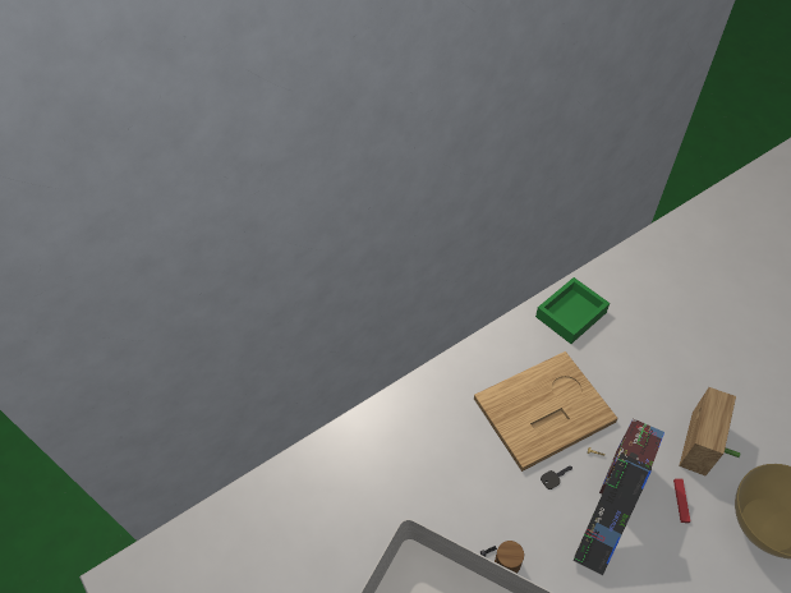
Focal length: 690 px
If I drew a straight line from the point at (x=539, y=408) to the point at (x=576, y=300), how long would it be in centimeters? 22.8
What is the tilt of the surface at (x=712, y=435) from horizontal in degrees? 0
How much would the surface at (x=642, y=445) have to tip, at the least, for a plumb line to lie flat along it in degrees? 90
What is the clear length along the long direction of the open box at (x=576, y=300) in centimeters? 7.9
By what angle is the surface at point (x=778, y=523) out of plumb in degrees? 90
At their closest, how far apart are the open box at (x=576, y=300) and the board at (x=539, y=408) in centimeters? 2.6
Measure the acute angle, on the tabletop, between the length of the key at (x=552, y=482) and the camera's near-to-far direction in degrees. 63
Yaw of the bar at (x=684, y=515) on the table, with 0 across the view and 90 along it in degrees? 86
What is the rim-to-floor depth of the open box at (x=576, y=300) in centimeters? 2.0
